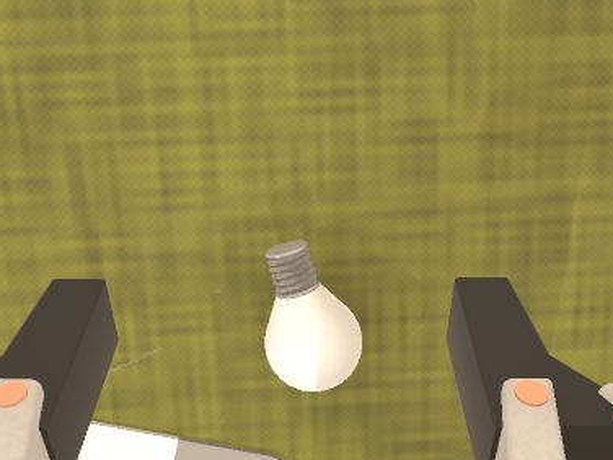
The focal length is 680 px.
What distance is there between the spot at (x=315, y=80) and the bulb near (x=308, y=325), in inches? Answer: Best guess: 2.9in.
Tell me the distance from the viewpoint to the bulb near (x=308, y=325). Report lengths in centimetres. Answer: The depth is 19.9cm.
